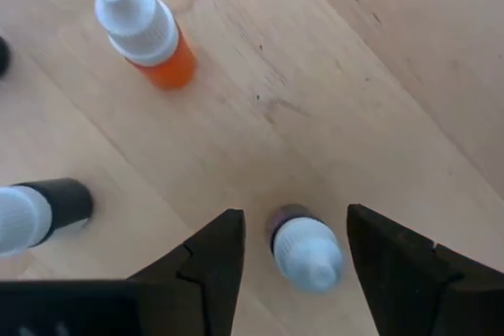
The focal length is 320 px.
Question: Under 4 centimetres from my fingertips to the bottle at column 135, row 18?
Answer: No.

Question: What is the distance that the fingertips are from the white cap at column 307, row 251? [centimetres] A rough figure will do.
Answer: Right now, the white cap at column 307, row 251 is 3 centimetres from the gripper tips.

